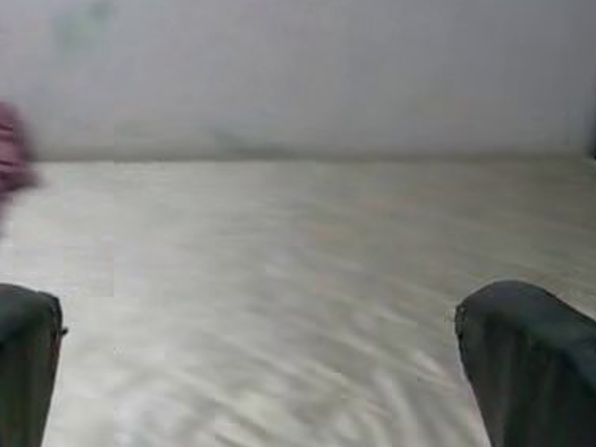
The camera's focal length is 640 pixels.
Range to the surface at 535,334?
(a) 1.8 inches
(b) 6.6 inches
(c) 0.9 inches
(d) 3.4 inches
(d) 3.4 inches
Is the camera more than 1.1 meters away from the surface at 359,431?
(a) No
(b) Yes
(a) No
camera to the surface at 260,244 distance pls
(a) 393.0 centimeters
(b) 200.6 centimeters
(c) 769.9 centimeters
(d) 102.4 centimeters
(d) 102.4 centimeters
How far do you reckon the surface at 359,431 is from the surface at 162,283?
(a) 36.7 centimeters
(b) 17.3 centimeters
(a) 36.7 centimeters
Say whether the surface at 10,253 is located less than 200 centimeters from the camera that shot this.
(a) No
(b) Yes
(b) Yes
